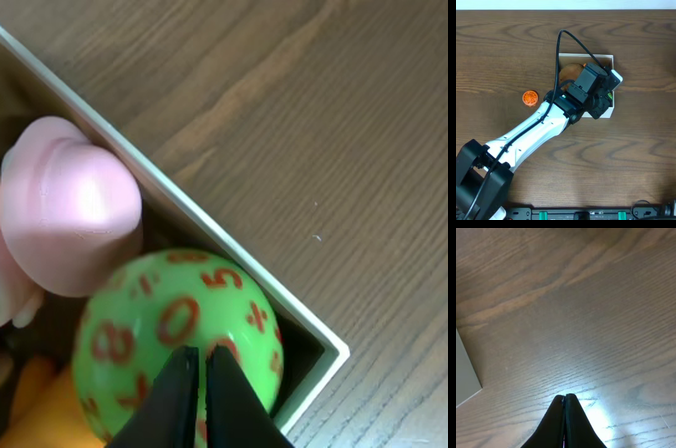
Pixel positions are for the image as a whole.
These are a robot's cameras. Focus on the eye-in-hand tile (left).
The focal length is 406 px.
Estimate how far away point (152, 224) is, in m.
0.16
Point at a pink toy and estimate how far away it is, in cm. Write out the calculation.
Location: (70, 204)
Endpoints: (14, 258), (115, 156)
Span in pixels = √((115 − 14)² + (258 − 156)²) = 144 px
Real span ≈ 4.7 cm
Distance = focal length × real span ÷ span in pixels = 406 × 4.7 ÷ 144 = 13.3 cm
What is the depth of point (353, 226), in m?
0.23
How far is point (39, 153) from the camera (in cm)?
13.7
